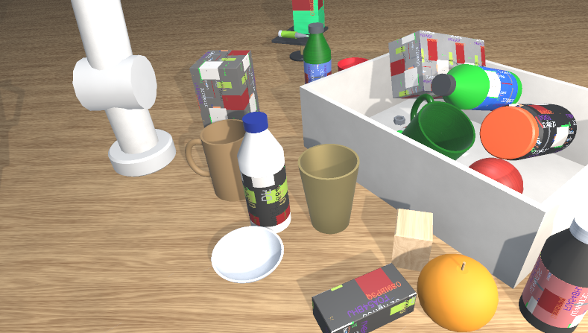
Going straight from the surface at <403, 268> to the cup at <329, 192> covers 130 mm.
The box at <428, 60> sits 578 mm from the camera.
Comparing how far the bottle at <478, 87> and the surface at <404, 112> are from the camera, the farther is the surface at <404, 112>.
